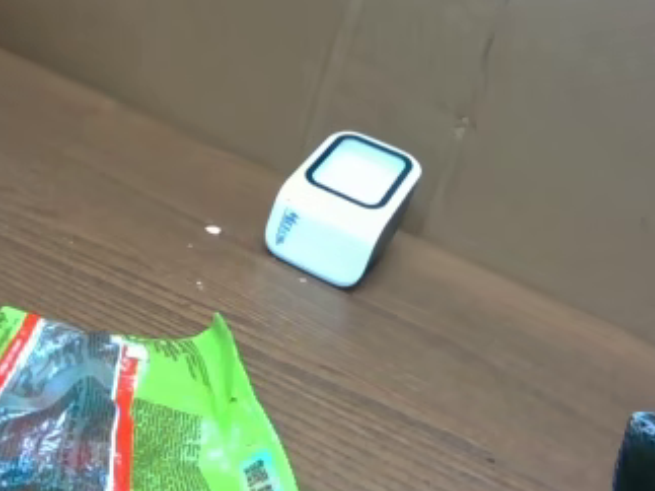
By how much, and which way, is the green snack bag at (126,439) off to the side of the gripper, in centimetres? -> 7.5 centimeters to the left
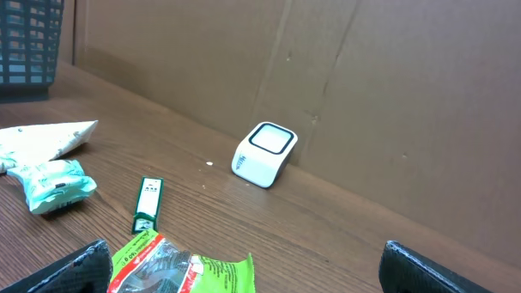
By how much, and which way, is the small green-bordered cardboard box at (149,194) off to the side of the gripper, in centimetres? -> 12.8 centimeters to the left
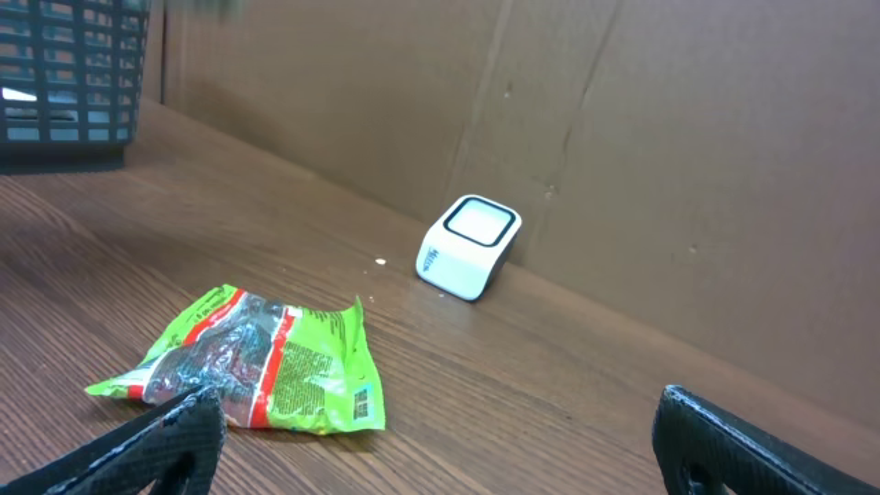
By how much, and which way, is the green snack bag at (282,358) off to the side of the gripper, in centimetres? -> 11.0 centimeters to the left
